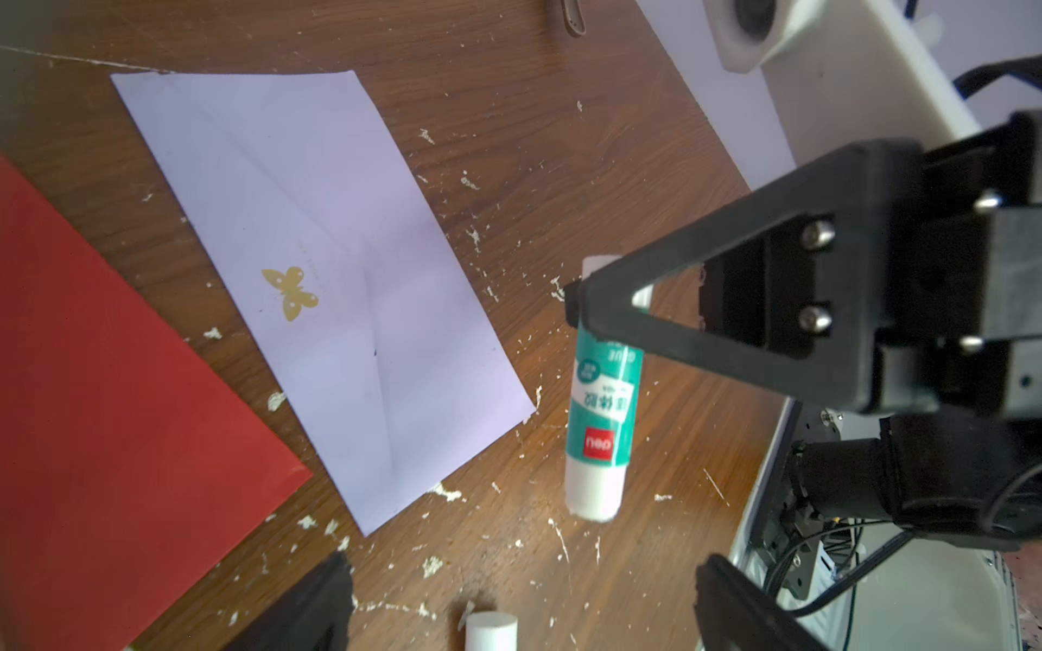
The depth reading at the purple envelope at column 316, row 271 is eighteen centimetres.
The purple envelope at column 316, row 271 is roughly eleven centimetres across.
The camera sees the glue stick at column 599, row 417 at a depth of twelve centimetres.
